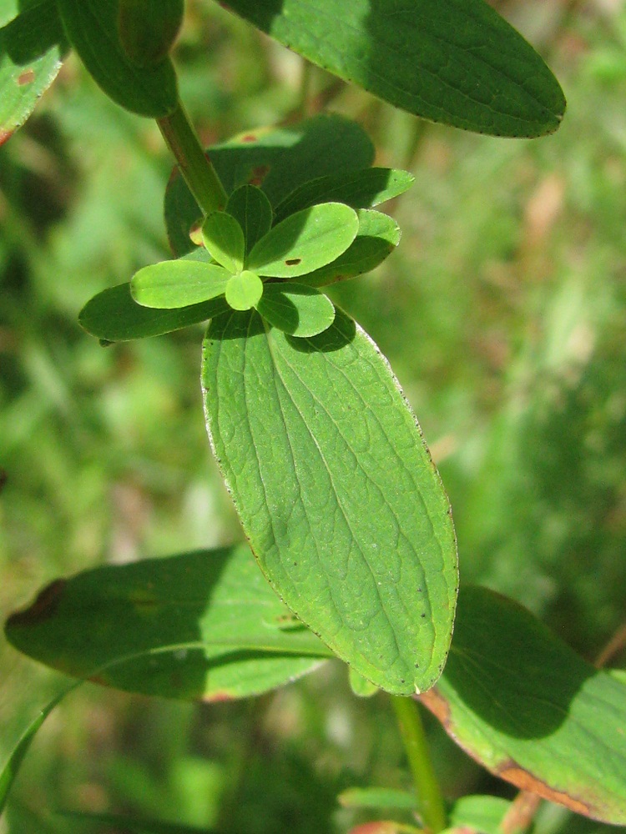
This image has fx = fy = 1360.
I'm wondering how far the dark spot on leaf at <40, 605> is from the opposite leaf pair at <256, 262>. 0.037 m
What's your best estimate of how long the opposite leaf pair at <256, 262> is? 0.015 m
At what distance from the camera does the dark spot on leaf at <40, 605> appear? 0.108 m
